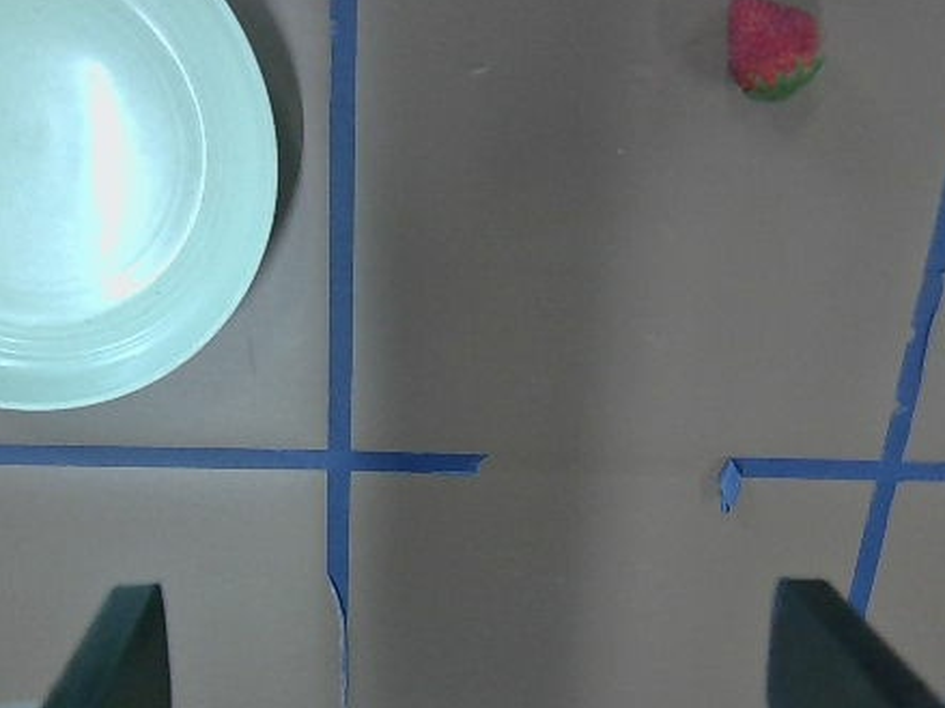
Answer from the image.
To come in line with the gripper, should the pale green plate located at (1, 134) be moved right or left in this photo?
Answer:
right
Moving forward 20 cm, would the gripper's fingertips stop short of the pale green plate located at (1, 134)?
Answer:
yes
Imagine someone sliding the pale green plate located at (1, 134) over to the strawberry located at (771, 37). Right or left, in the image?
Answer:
right
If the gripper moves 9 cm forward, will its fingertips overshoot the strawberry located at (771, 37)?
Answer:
no
